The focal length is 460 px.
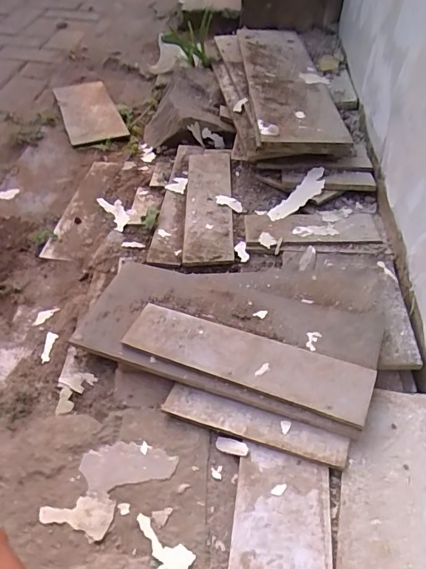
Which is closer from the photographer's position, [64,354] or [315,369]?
[315,369]

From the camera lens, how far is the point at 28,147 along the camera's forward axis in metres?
1.019

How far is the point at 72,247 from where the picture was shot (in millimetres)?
761

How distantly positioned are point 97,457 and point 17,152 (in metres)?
0.759

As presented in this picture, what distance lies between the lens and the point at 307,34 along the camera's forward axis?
130.9cm

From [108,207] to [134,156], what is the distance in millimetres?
212

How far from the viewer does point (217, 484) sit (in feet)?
1.547

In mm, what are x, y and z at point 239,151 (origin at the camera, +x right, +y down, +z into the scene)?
(52, -253, 880)

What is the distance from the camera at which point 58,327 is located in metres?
0.640

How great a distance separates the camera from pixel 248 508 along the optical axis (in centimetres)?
43.7

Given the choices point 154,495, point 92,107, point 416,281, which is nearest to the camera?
point 154,495

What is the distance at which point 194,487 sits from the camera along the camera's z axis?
1.530 feet

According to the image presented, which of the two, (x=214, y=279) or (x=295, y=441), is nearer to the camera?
(x=295, y=441)

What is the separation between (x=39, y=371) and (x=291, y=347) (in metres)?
0.318

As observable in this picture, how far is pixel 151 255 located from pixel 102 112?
632 millimetres

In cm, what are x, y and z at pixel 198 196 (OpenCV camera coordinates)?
(-2.4, -14.8, 77.8)

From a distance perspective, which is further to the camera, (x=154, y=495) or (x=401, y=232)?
(x=401, y=232)

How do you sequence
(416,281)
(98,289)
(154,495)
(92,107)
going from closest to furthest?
1. (154,495)
2. (416,281)
3. (98,289)
4. (92,107)

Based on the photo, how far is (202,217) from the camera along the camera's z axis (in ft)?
2.426

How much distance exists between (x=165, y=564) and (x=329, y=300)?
343 millimetres

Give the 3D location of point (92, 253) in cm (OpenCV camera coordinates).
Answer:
(-19.4, -4.9, 74.1)

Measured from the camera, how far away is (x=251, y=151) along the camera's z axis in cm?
82.9

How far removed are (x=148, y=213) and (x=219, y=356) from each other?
0.347m
